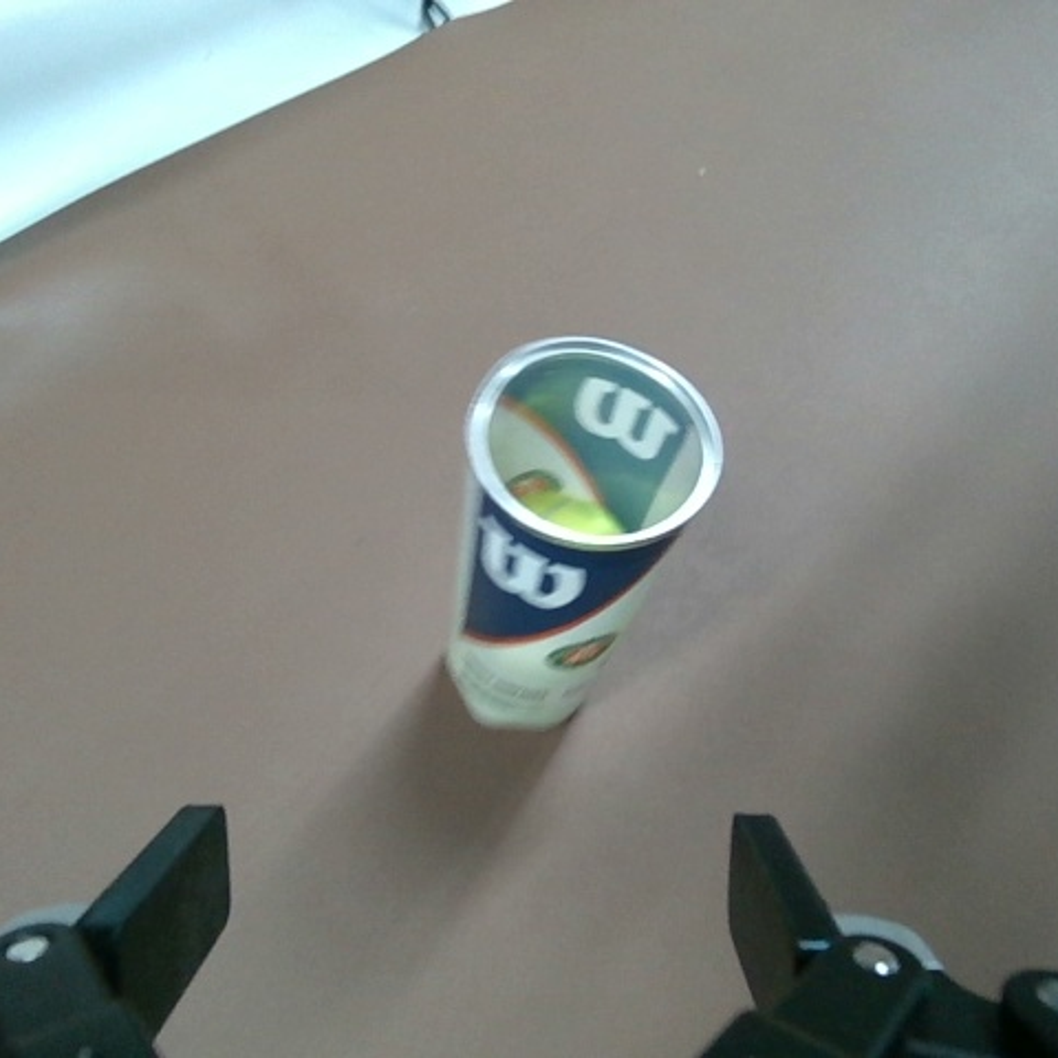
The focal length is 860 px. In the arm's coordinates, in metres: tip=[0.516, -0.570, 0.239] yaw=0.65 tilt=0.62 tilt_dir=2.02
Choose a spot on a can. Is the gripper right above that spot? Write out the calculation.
Can: pixel (594, 441)
Spot straight below the gripper: (441, 955)
Offset right in the image ≈ 0.044 m
Offset up in the image ≈ 0.152 m
Image right, in the arm's axes = (cos(yaw), sin(yaw)) = (cos(0.65), sin(0.65)) = (0.796, 0.605)
Image up, in the arm's axes = (-sin(yaw), cos(yaw)) = (-0.605, 0.796)
Move = offset right × image right + offset up × image up = 0.044 × (0.796, 0.605) + 0.152 × (-0.605, 0.796) = (-0.057, 0.148) m
Goal = tip + move = (0.516, -0.570) + (-0.057, 0.148) = (0.459, -0.422) m
Length of the move = √((-0.057)² + 0.148²) = 0.159 m
Lined up (within 0.02 m)? 0.159 ≥ 0.02, so no
